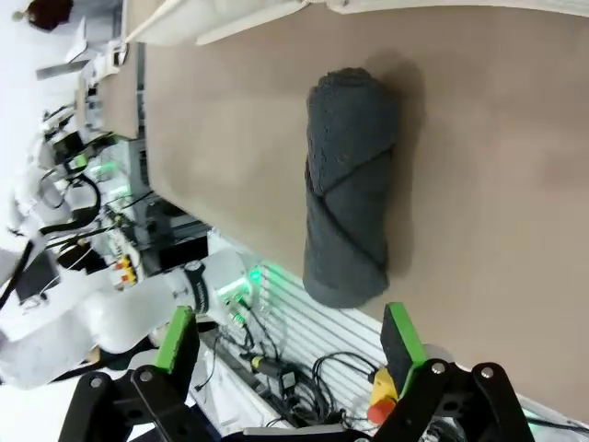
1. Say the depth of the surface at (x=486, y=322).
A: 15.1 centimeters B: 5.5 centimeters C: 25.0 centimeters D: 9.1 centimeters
C: 25.0 centimeters
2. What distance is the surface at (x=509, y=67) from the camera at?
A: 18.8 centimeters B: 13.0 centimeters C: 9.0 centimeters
A: 18.8 centimeters
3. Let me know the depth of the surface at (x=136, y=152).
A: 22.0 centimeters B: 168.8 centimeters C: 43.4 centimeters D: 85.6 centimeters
B: 168.8 centimeters
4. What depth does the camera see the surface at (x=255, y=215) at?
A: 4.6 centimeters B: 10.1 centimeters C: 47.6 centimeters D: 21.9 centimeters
C: 47.6 centimeters
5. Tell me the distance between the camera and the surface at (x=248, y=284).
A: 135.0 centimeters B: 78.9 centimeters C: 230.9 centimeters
B: 78.9 centimeters
